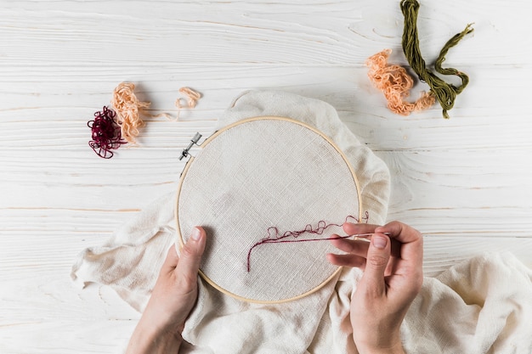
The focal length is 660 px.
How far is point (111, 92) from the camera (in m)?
0.70
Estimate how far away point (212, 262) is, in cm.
62.1
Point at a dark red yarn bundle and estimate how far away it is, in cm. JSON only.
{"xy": [104, 133], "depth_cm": 69.3}
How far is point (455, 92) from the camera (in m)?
0.69
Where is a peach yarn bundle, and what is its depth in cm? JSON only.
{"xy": [138, 106], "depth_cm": 69.1}
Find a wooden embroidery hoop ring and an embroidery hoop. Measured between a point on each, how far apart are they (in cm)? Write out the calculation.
Wooden embroidery hoop ring: at (206, 144), depth ≈ 61.8 cm
Embroidery hoop: at (262, 232), depth ≈ 61.4 cm
Difference in the image plane ≈ 9.7 cm
Depth difference = 61.8 - 61.4 = 0.4 cm
Straight-line distance = √(difference in the image plane² + depth difference²) = √(9.7² + 0.4²) = 9.7 cm
